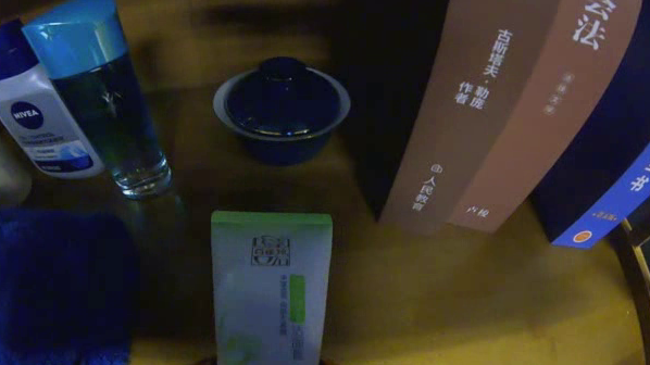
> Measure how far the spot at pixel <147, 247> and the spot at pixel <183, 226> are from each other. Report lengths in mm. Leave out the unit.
25
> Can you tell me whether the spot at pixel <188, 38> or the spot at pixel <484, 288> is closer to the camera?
spot at pixel <484, 288>
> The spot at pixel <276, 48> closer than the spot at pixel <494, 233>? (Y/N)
N
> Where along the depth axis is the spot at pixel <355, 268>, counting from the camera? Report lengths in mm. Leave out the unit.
178
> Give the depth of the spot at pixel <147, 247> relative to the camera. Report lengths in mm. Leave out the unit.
175
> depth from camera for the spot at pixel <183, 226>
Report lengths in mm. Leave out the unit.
186
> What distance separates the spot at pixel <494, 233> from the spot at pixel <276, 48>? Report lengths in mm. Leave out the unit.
211
